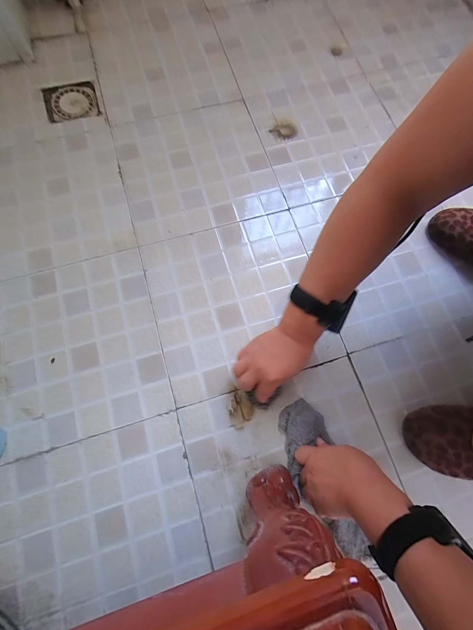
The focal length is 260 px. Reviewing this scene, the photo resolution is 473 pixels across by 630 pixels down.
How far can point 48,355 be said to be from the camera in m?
0.441

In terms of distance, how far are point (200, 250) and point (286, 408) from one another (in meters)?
0.318

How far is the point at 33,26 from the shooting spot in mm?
738

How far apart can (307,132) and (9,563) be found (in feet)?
2.945

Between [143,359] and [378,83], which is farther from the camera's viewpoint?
[378,83]

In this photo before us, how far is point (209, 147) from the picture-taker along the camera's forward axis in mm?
569

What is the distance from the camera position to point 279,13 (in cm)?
62.6

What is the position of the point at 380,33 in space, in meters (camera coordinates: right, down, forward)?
(0.365, -0.715, 0.670)

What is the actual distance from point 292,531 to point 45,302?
1.647ft

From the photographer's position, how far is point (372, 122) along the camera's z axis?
0.577 m

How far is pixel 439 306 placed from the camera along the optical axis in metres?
0.482

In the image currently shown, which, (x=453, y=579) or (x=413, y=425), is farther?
(x=413, y=425)

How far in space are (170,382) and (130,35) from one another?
2.472ft

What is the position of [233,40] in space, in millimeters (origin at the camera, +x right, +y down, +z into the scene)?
(-6, -662, 638)

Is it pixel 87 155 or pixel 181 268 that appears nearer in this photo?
pixel 181 268

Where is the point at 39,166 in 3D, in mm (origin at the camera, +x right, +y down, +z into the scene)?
(-412, -312, 554)

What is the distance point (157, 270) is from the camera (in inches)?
19.31

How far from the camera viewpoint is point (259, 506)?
1.032 ft

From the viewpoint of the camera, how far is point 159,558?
1.211 ft

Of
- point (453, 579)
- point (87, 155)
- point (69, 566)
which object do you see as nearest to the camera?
point (453, 579)

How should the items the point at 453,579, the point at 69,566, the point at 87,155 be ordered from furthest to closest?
the point at 87,155, the point at 69,566, the point at 453,579

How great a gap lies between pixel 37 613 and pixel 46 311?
0.425 metres

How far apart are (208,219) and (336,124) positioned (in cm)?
37.0
